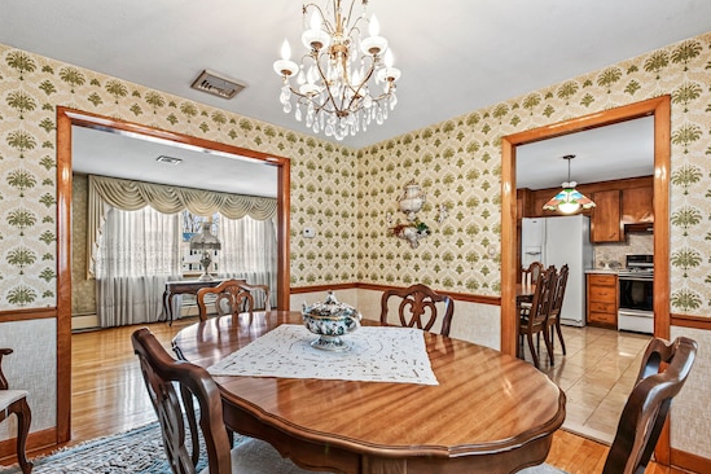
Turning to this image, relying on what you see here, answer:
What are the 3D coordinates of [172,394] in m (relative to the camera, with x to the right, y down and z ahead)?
(-0.45, 0.39, 0.88)

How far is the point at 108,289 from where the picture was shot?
537cm

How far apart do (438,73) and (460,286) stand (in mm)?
1670

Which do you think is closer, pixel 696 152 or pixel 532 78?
pixel 696 152

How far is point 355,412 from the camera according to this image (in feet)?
3.17

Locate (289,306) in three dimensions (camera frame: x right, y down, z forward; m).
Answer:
(-0.62, 0.65, 3.38)

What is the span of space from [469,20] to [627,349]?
172 inches

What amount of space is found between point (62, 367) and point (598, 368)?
4500 millimetres

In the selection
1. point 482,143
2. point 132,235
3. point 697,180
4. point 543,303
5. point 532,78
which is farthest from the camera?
point 132,235

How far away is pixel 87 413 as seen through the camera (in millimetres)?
2545

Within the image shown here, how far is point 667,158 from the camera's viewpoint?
211 centimetres

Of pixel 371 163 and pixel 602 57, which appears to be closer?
pixel 602 57

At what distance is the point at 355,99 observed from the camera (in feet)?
5.90

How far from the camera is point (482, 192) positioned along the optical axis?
2.95 meters

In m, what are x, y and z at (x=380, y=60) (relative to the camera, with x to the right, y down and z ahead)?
(0.14, -1.02, 2.14)

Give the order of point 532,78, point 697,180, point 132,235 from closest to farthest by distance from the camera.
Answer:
point 697,180, point 532,78, point 132,235

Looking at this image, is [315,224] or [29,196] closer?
[29,196]

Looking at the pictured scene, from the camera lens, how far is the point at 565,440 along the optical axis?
2.27m

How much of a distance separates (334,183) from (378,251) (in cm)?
86

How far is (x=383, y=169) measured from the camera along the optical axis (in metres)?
3.78

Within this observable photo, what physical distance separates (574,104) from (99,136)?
13.7 feet

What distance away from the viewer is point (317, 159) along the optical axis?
3.71 meters

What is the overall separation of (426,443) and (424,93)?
245 centimetres
